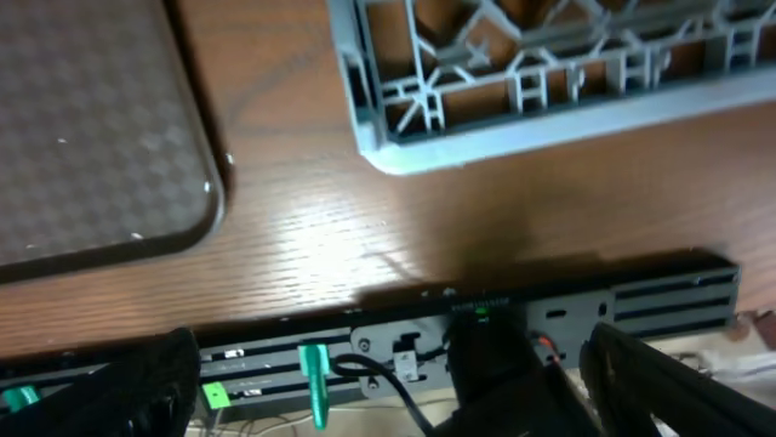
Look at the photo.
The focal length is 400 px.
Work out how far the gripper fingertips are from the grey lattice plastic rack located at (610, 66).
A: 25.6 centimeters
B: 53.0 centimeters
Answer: A
